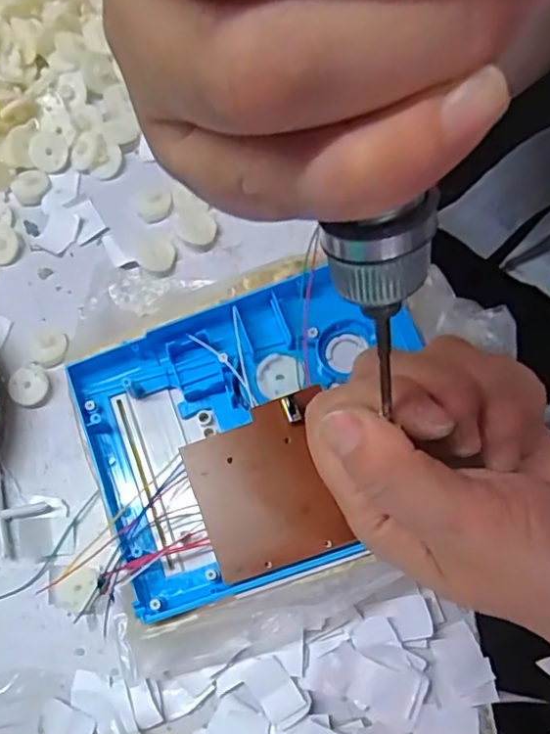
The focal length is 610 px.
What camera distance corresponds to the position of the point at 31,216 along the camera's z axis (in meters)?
0.383

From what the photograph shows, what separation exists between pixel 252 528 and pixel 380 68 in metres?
0.212

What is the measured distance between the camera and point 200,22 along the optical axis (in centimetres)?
9.2

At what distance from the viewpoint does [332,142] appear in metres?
0.101

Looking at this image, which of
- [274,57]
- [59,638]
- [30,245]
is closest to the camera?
[274,57]

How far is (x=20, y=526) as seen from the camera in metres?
0.307

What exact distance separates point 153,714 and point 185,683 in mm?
22

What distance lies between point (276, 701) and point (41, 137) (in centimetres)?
35.5

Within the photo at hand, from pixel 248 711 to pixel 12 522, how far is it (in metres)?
0.161

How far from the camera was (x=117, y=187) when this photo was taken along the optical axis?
1.276ft

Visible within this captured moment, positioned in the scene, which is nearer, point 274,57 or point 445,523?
point 274,57

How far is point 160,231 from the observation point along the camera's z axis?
0.377 meters

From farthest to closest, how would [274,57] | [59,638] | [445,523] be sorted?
[59,638]
[445,523]
[274,57]

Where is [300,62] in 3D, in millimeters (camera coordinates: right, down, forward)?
(2, -39, 90)

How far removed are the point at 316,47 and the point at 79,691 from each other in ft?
0.963

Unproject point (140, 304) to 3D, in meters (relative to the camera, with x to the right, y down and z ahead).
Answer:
(-0.078, -0.032, 0.347)

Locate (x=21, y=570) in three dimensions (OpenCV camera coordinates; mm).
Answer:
(-138, 110, 299)

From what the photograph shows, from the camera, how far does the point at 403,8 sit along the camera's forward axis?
0.090 metres

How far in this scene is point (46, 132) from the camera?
0.393m

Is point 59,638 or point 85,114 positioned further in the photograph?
point 85,114

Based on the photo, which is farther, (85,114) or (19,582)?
(85,114)

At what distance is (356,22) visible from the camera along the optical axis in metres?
0.089
